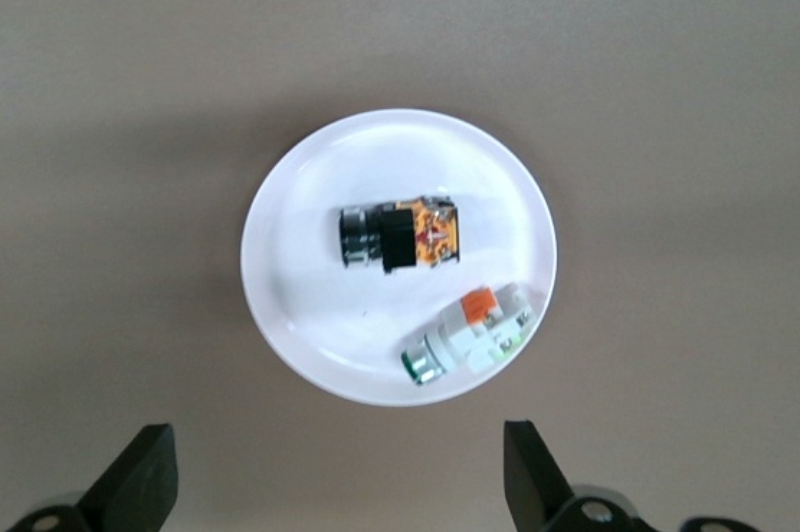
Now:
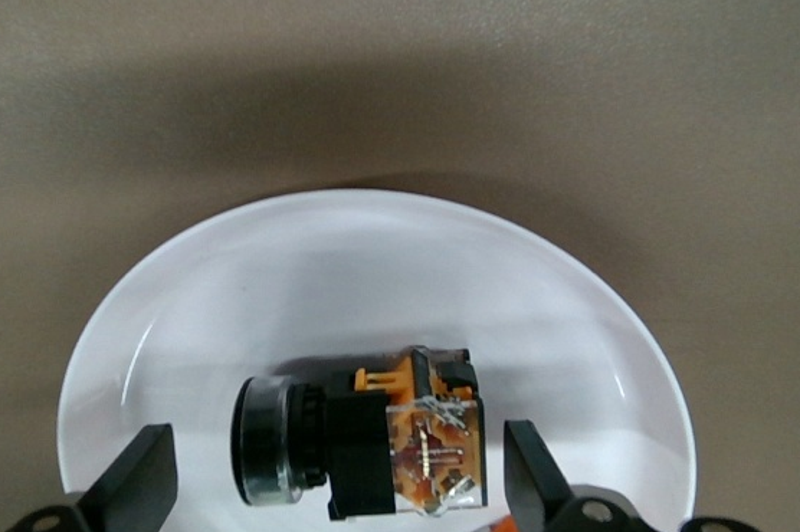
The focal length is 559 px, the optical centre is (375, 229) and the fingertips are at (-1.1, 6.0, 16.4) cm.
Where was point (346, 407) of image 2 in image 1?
[392, 214]
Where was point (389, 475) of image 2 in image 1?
[413, 247]
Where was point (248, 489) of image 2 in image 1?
[348, 252]
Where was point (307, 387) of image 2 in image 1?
[372, 210]
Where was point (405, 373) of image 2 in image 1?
[419, 203]
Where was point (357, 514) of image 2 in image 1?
[398, 265]
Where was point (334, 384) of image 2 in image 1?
[386, 207]
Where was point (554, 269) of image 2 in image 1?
[490, 151]
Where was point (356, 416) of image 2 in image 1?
[397, 218]
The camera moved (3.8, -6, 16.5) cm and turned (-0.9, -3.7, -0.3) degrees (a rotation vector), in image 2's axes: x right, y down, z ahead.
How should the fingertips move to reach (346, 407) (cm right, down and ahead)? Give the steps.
In image 1: (392, 214)
Lens distortion: small
Corrected for the turn = (392, 214) rotated by (0.9, 3.7, 0.3) degrees = (428, 205)
Disparity in y = 205 - 407 = -202 px
Pixels from centre = 205 - 229 = -24 px
Depth = (focal length * move down - pixels from centre * move ahead) / disparity = (559 * (-6) - (-24) * 16.5) / (-202) = (-3354 - (-396)) / (-202) = -2958 / (-202) = 14.6 cm
Right of the camera = (x - centre x) * depth / focal length = (346 - 375) * 14.6 / 559 = -0.8 cm
Down from the camera = (y - centre y) * depth / focal length = (407 - 229) * 14.6 / 559 = 4.6 cm
Offset = (right, down, depth) - fingertips = (-0.8, 4.6, 14.6) - (-1.1, 6.0, 16.4) = (0.3, -1.4, -1.8) cm
Between the fingers? maybe
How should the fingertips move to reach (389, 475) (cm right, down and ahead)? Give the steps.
In image 1: (413, 247)
Lens distortion: small
Corrected for the turn = (413, 247) rotated by (0.9, 3.7, 0.3) degrees = (449, 239)
Disparity in y = 239 - 475 = -236 px
Pixels from centre = 239 - 229 = 10 px
Depth = (focal length * move down - pixels from centre * move ahead) / disparity = (559 * (-6) - 10 * 16.5) / (-236) = (-3354 - 165) / (-236) = -3519 / (-236) = 14.9 cm
Right of the camera = (x - centre x) * depth / focal length = (389 - 375) * 14.9 / 559 = 0.4 cm
Down from the camera = (y - centre y) * depth / focal length = (475 - 229) * 14.9 / 559 = 6.6 cm
Offset = (right, down, depth) - fingertips = (0.4, 6.6, 14.9) - (-1.1, 6.0, 16.4) = (1.5, 0.6, -1.5) cm
Between the fingers? yes
